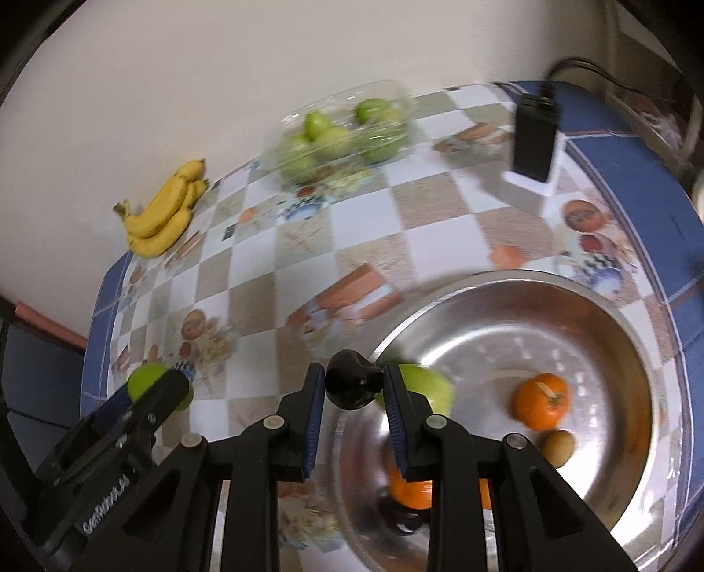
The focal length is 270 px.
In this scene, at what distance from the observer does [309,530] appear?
0.530 feet

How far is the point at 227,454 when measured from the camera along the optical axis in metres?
0.07

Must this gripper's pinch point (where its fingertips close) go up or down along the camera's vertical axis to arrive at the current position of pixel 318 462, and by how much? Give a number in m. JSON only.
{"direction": "down", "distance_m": 0.089}

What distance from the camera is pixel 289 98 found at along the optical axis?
31.7 centimetres

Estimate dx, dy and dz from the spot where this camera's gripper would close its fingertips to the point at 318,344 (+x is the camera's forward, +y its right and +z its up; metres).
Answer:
(0.094, -0.028, 0.002)

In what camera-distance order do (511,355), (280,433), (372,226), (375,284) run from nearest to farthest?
(280,433) < (511,355) < (375,284) < (372,226)

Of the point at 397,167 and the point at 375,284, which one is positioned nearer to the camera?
the point at 375,284

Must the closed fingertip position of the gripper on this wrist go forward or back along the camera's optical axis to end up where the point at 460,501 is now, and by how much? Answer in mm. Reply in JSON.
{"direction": "back", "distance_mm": 83}

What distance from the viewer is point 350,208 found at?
0.27 metres

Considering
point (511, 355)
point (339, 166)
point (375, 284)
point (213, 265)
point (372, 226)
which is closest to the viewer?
point (511, 355)

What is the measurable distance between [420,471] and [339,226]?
23.6 cm

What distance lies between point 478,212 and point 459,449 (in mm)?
213

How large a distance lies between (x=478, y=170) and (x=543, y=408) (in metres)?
0.23

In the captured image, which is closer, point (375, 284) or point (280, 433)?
point (280, 433)

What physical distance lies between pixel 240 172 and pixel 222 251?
0.585ft

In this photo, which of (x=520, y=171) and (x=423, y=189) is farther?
(x=423, y=189)

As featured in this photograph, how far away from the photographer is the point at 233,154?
0.39 metres

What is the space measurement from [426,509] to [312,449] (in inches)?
4.80

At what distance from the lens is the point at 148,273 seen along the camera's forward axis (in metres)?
0.40

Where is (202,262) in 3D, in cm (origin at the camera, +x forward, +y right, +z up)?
(33.2, -20.6, 5.6)

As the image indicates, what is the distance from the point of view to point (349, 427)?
0.16 metres

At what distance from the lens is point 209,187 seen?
1.406ft

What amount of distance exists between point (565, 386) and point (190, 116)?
0.56m

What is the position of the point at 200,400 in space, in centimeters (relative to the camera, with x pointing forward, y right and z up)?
(25.1, -16.6, -10.8)

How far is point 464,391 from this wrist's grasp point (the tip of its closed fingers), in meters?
0.09

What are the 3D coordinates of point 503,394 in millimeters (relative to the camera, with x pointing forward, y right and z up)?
(157, 105, -63)

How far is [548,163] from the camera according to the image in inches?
5.83
